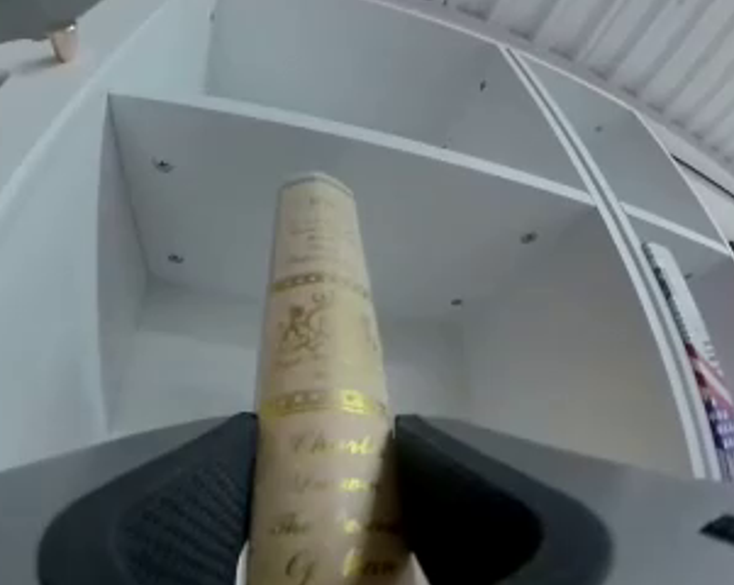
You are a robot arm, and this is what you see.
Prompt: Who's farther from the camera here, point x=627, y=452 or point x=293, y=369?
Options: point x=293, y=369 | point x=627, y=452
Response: point x=627, y=452

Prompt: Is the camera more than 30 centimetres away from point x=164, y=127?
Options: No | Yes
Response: No

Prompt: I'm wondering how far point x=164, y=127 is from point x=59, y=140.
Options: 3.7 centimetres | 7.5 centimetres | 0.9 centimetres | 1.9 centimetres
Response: 7.5 centimetres

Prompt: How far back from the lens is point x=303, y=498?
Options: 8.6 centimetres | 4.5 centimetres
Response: 8.6 centimetres

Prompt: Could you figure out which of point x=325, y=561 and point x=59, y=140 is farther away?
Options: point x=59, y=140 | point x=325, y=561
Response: point x=59, y=140

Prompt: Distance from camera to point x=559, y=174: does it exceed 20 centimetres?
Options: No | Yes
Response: Yes

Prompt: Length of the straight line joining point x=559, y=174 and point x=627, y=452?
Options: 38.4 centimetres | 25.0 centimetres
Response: 25.0 centimetres

